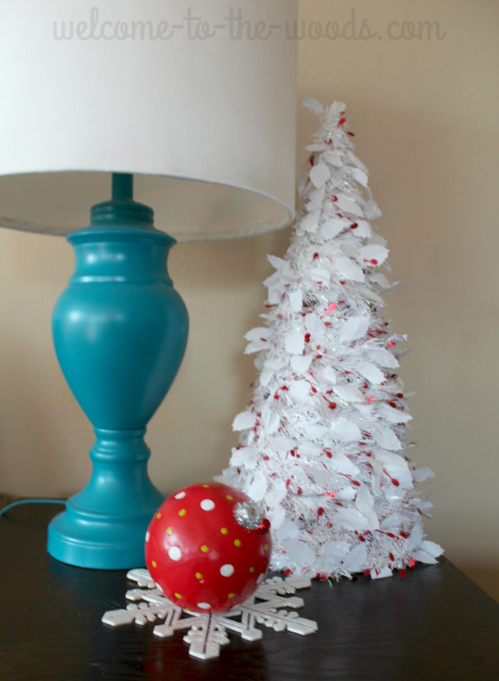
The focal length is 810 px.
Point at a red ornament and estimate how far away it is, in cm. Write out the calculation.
Position in the image: (208, 547)
Opposite edges: (195, 612), (221, 485)
Size in pixels = sqrt((221 - 195)^2 + (612 - 485)^2) = 130 px
True size: about 9.8 cm
Depth = focal length * true size / size in pixels = 810 * 9.8 / 130 = 61.1 cm
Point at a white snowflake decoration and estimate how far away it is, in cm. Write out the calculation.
Position in the image: (218, 623)
Opposite edges: (102, 617), (312, 621)
Size in pixels = sqrt((312 - 102)^2 + (621 - 617)^2) = 210 px
True size: about 16.5 cm
Depth = focal length * true size / size in pixels = 810 * 16.5 / 210 = 63.6 cm
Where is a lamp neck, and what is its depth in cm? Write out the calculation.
Position in the image: (121, 207)
Opposite edges: (92, 206), (151, 209)
Size in pixels = sqrt((151 - 92)^2 + (209 - 206)^2) = 59 px
True size: about 5.7 cm
Depth = focal length * true size / size in pixels = 810 * 5.7 / 59 = 78.3 cm
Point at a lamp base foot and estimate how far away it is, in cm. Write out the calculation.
Position in the image: (100, 537)
Opposite edges: (47, 543), (145, 535)
Size in pixels = sqrt((145 - 47)^2 + (543 - 535)^2) = 98 px
True size: about 8.9 cm
Depth = focal length * true size / size in pixels = 810 * 8.9 / 98 = 73.6 cm
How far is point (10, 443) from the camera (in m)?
0.963
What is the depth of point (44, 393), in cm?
95.7
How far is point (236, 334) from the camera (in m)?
0.960
